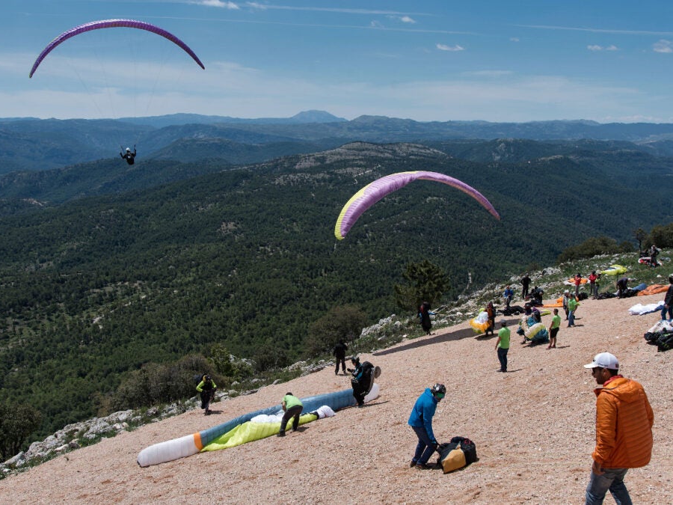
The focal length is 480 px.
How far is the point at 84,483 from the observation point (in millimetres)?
13312

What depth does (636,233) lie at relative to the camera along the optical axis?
189 feet

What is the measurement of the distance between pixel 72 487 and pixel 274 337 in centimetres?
6414

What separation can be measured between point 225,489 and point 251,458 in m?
1.59

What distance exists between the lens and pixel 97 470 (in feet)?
46.7

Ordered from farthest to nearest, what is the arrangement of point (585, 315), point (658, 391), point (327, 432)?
point (585, 315), point (327, 432), point (658, 391)

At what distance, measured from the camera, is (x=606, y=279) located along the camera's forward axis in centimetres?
2959

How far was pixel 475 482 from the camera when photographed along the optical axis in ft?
26.9

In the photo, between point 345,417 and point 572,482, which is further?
point 345,417

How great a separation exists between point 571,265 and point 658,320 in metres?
25.0

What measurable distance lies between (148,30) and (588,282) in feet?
94.2

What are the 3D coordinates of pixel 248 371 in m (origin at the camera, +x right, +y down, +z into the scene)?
(-7.45, 10.17, 41.80)

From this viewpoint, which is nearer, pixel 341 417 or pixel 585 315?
pixel 341 417

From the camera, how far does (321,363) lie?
26.1 meters

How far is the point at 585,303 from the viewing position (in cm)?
2350

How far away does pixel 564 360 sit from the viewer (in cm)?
1462

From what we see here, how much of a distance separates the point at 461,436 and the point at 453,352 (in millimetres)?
9740

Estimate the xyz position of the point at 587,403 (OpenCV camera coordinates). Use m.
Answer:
(5.73, 3.45, 10.79)

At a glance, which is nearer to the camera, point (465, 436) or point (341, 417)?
point (465, 436)

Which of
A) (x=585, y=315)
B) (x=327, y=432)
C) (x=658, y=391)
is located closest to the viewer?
(x=658, y=391)

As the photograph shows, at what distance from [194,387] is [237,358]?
26.9m

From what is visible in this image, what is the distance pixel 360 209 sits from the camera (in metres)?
20.6

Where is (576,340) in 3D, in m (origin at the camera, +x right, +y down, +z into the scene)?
(8.52, 3.13, 16.75)
